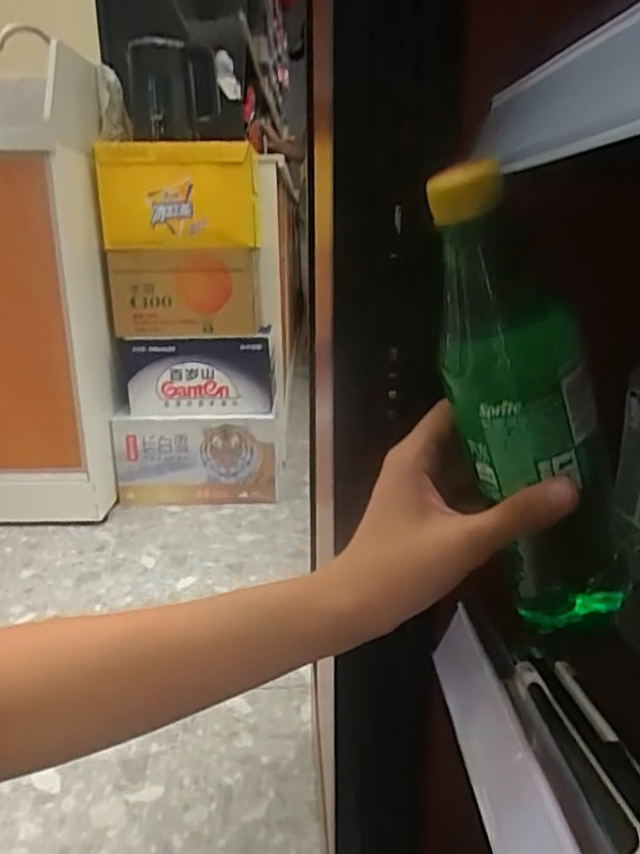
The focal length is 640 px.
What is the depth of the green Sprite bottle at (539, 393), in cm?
29.5
